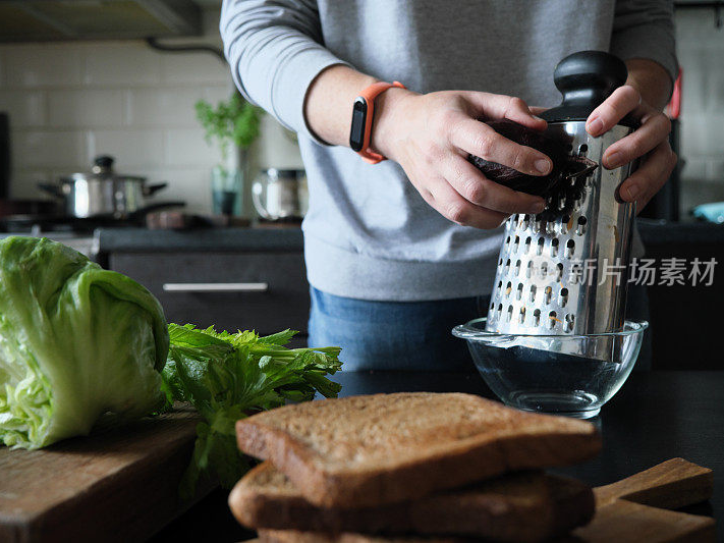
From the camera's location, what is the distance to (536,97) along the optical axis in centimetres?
104

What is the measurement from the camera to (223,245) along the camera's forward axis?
1770 millimetres

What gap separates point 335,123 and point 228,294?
102cm

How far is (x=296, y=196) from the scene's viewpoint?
2178mm

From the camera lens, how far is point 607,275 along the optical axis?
65 centimetres

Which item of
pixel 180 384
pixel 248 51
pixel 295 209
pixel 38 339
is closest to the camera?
pixel 38 339

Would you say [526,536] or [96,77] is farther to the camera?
[96,77]

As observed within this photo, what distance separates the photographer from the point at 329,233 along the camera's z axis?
109cm

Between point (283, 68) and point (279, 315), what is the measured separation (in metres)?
0.96

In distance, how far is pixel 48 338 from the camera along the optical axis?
0.50 metres

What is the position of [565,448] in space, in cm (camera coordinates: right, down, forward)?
(10, 9, 37)

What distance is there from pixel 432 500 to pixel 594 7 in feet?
2.81

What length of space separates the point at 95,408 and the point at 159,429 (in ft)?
0.16

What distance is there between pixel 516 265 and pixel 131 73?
2129 millimetres

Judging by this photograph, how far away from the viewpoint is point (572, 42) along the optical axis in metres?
1.02

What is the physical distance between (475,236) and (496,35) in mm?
278

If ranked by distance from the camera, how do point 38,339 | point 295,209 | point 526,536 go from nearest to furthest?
point 526,536 → point 38,339 → point 295,209

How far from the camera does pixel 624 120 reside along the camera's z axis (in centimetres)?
65

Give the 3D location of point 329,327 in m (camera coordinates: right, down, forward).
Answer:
(-0.05, 0.08, 1.11)

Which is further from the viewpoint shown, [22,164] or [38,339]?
[22,164]

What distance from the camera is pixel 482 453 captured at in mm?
362

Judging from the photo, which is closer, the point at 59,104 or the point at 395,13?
the point at 395,13

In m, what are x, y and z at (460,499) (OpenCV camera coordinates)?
(0.05, 0.10, 0.34)
